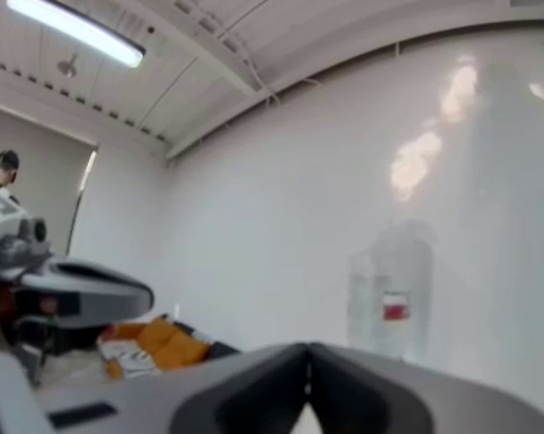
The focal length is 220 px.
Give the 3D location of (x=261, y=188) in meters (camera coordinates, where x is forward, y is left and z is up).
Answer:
(1.679, 0.084, 0.217)

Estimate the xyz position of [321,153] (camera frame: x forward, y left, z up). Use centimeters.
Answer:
(138.4, -31.9, 42.7)

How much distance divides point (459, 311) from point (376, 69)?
5.249 feet

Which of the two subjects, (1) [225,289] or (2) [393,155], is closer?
(2) [393,155]

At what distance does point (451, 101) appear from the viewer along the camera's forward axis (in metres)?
0.88

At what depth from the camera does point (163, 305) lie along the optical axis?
2.33 meters

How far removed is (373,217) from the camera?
39.82 inches

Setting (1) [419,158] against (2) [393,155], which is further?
(2) [393,155]

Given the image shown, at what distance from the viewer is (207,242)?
1.99 meters

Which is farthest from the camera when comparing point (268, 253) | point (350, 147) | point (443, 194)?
point (268, 253)

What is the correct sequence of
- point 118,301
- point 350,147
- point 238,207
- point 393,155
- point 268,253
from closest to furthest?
point 118,301
point 393,155
point 350,147
point 268,253
point 238,207

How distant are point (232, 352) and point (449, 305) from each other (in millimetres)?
1342

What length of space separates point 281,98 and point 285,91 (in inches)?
3.39

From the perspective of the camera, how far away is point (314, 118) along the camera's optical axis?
5.057 ft

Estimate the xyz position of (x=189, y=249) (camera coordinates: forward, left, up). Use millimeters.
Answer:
(2202, 862, -323)

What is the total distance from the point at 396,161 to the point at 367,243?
46.8cm

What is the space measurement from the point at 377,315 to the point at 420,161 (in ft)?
2.59

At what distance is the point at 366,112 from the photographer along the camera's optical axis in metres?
1.24

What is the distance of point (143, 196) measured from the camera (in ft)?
9.48

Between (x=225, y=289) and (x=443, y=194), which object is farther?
(x=225, y=289)

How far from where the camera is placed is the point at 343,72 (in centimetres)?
150.4

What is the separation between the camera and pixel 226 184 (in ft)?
6.75

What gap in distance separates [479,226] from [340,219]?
68.6 cm
